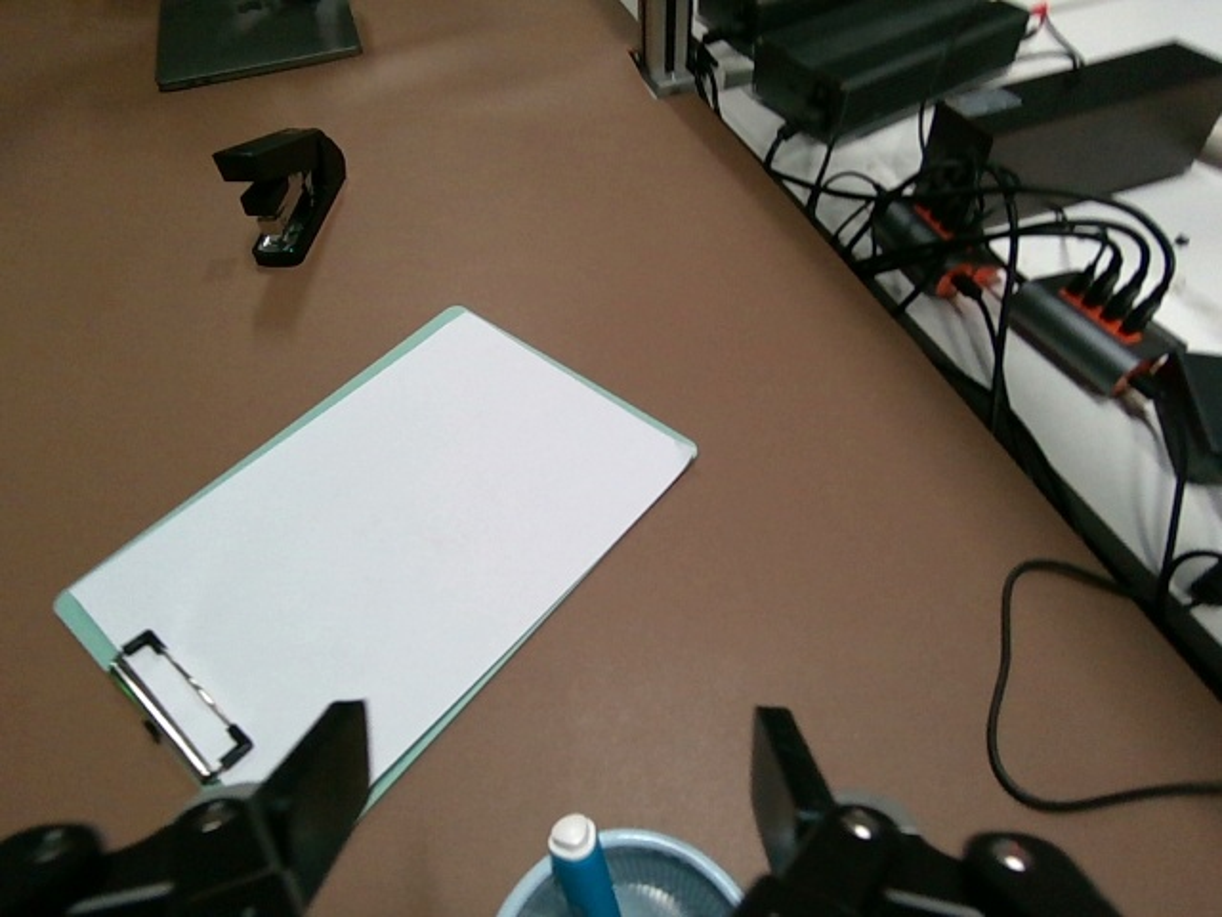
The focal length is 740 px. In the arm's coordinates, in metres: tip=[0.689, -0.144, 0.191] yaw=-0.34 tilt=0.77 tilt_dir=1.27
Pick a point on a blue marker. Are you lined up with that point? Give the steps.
Blue marker: at (579, 862)
Where the gripper would land, going straight down: (590, 811)
Error right in the image ≈ -0.004 m
Error up in the image ≈ -0.014 m
Image right, in the arm's axes = (cos(yaw), sin(yaw)) = (cos(-0.34), sin(-0.34)) = (0.943, -0.333)
Image up, in the arm's axes = (-sin(yaw), cos(yaw)) = (0.333, 0.943)
Move = error right × image right + error up × image up = -0.004 × (0.943, -0.333) + (-0.014) × (0.333, 0.943) = (-0.008, -0.012) m
New position = tip + move = (0.689, -0.144) + (-0.008, -0.012) = (0.681, -0.156) m
Distance to move = √((-0.008)² + (-0.012)²) = 0.014 m
Lined up (within 0.02 m)? 0.014 < 0.02, so yes
